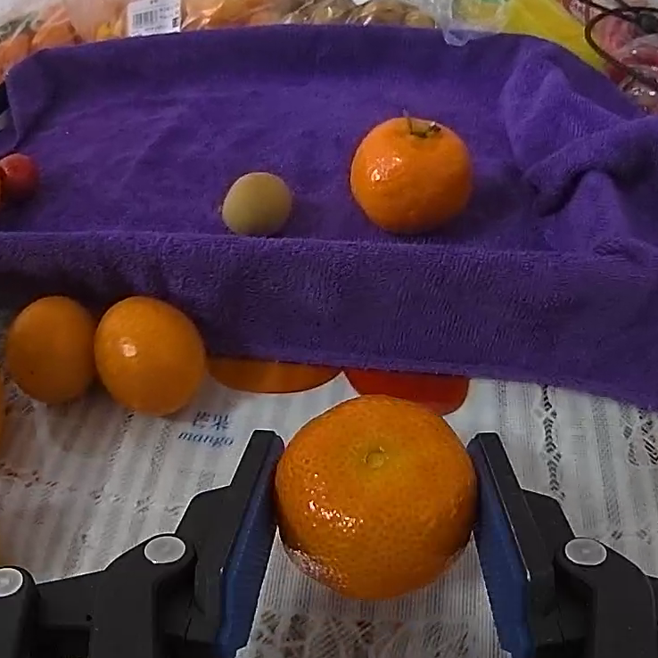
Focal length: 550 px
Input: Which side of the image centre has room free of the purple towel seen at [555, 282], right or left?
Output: left
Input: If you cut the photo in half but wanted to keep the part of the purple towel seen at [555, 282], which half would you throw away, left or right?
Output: left
